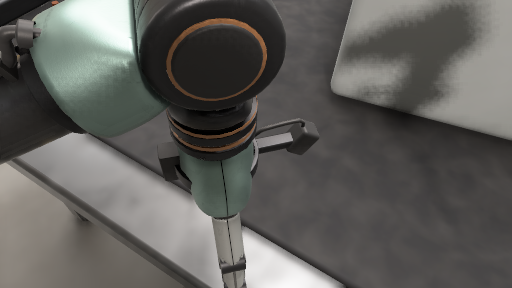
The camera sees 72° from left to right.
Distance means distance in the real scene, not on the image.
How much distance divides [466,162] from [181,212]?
17.88 inches

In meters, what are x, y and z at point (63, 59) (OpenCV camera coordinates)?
(-0.084, -0.037, 0.155)

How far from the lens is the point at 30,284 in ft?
4.21

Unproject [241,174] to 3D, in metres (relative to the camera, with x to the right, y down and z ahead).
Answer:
(-0.010, 0.021, 0.247)

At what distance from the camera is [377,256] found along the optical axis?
1.544ft

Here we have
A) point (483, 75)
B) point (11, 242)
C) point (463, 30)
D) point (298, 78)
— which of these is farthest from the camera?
point (11, 242)

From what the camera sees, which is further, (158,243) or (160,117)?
(160,117)

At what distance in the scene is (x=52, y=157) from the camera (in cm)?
56.6

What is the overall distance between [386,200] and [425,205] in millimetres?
56

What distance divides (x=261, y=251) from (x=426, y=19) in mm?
389

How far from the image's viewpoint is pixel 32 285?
128.0cm

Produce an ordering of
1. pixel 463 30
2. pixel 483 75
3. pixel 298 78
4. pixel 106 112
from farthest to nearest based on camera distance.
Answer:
pixel 298 78
pixel 483 75
pixel 463 30
pixel 106 112

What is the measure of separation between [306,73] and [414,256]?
375 millimetres

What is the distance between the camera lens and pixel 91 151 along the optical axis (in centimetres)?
57.6

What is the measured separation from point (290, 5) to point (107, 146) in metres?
0.52

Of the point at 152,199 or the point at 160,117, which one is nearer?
the point at 152,199

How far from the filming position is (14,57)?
16.5 cm

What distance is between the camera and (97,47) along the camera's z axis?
154 millimetres

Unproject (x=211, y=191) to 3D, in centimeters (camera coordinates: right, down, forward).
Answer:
(-3.0, 3.2, 24.3)

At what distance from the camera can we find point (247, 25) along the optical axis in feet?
0.49

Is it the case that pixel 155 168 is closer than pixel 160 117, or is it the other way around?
pixel 155 168

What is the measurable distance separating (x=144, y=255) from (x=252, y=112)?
363 millimetres

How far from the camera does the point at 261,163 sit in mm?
555
